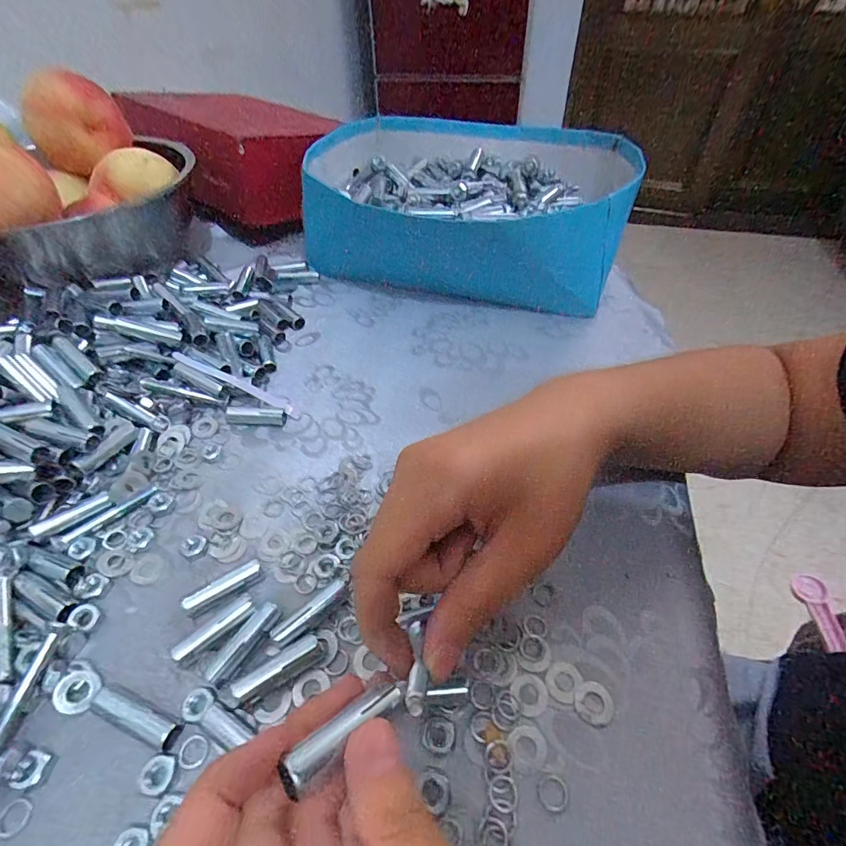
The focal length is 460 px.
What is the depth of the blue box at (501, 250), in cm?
47.3
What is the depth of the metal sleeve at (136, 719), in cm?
19.2
